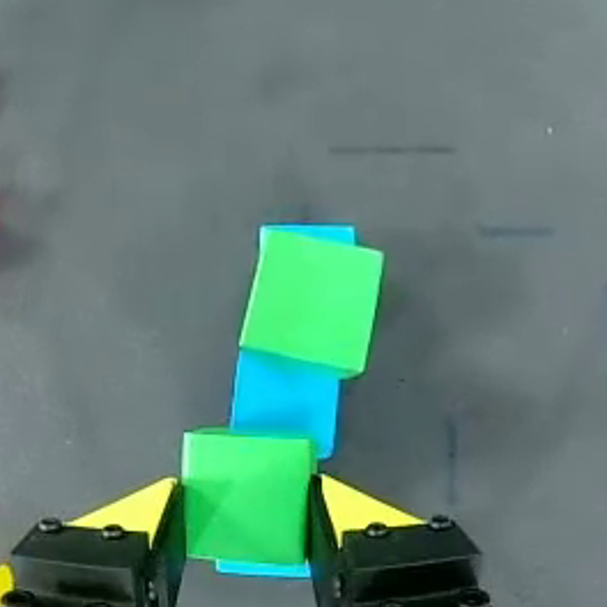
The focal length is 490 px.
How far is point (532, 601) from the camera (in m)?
0.14
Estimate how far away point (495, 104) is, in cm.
18.5
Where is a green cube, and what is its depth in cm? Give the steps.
Location: (318, 288)
Opposite edges: (254, 288), (372, 316)
Span in the image = √((372 - 254)² + (316 - 288)²) = 121 px
Actual span ≈ 2.9 cm
Distance from the camera = focal length × actual span / span in the image = 490 × 2.9 / 121 = 11.7 cm
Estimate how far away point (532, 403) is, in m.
0.16
